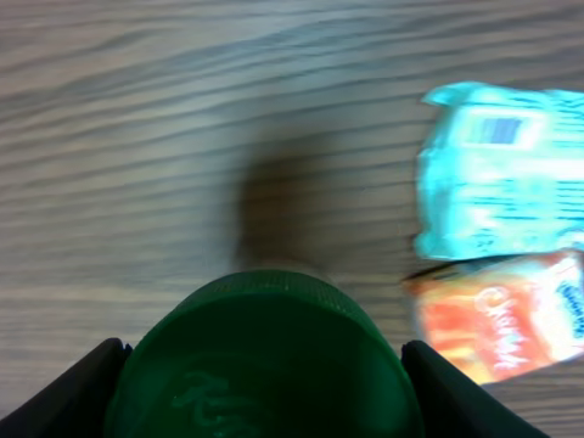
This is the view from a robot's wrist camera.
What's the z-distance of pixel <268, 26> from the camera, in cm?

17.4cm

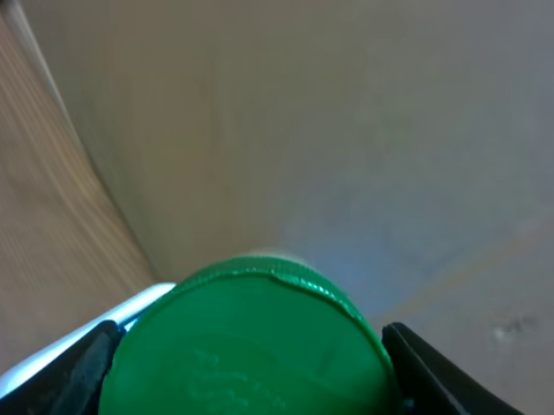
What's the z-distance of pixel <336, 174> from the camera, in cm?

24.4cm

